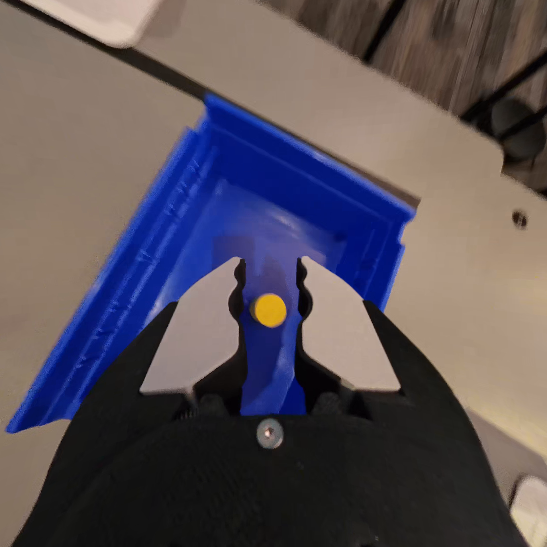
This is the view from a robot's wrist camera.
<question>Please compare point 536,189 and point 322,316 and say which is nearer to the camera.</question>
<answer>point 322,316</answer>
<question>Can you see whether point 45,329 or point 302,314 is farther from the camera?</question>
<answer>point 45,329</answer>
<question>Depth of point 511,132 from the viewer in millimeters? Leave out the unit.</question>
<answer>1250</answer>
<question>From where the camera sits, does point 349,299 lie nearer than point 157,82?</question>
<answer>Yes.</answer>
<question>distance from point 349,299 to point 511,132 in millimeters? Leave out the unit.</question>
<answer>1880</answer>
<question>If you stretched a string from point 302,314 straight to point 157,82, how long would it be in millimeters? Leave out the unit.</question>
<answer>352</answer>
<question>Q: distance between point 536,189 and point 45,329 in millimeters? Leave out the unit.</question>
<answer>2159</answer>
